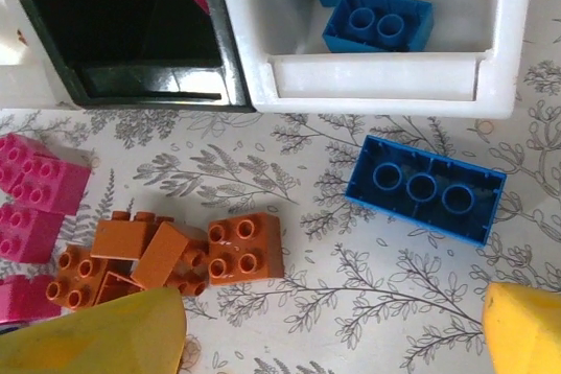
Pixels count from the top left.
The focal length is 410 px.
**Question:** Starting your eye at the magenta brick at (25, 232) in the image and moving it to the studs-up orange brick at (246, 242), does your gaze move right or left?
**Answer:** right

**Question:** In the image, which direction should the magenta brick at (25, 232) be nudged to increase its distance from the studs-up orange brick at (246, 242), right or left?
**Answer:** left

